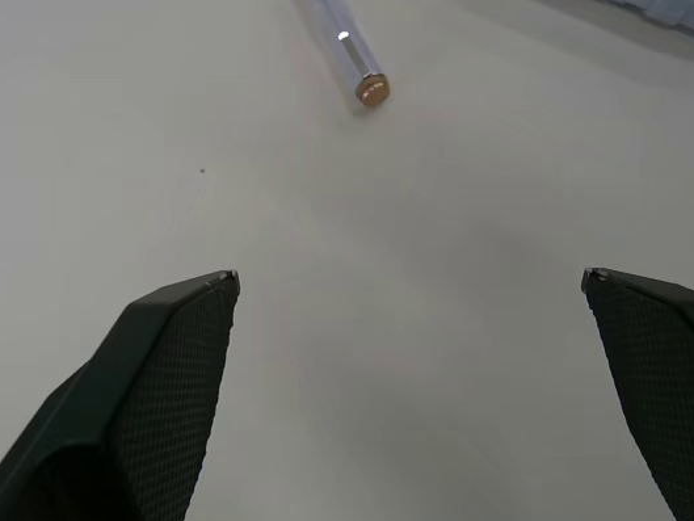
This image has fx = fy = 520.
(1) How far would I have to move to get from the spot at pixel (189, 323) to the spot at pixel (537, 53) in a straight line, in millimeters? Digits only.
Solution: 171
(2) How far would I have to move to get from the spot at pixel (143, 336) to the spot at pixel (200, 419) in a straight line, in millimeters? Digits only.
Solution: 20
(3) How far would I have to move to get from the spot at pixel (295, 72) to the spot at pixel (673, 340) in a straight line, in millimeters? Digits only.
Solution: 171
